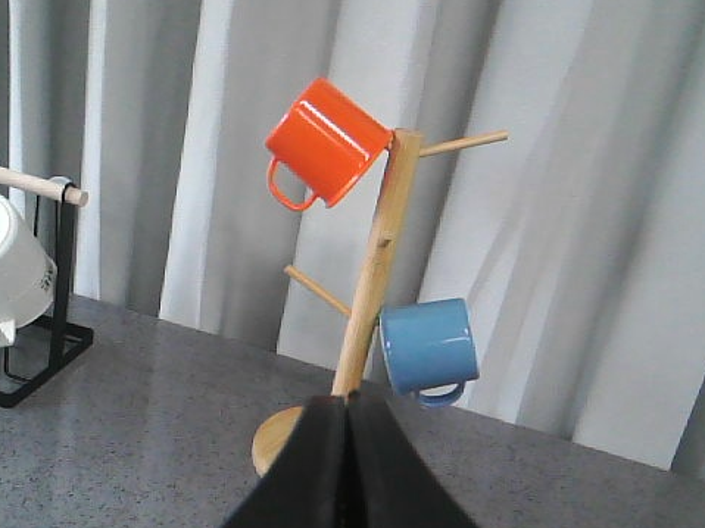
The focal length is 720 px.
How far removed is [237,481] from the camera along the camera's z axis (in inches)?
22.66

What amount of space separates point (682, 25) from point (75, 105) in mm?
572

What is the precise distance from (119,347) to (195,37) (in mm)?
314

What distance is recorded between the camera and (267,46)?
26.68 inches

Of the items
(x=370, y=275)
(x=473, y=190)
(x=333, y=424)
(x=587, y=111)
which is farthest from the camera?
(x=473, y=190)

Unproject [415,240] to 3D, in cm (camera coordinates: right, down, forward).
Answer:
(6.3, -2.3, 72.3)

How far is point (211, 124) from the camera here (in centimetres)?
68.8

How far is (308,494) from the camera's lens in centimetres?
8.3

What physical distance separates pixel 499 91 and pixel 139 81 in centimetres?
35.1

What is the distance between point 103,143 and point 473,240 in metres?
0.378

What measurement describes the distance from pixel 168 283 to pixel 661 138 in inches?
19.92

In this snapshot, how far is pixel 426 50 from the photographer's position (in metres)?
0.631

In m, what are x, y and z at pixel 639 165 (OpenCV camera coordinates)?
(0.253, -0.087, 0.647)

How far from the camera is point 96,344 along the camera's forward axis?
2.344 ft

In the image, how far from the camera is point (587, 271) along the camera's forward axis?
689 millimetres

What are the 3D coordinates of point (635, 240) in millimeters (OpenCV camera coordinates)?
(255, -21, 663)

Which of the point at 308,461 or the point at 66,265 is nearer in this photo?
the point at 308,461

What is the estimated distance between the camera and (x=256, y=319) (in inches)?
31.53

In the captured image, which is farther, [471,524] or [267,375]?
[267,375]

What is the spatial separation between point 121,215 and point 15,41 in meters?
0.193

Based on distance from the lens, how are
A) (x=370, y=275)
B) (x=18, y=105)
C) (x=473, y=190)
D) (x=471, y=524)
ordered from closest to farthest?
(x=471, y=524)
(x=370, y=275)
(x=473, y=190)
(x=18, y=105)

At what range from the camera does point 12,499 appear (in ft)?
1.669
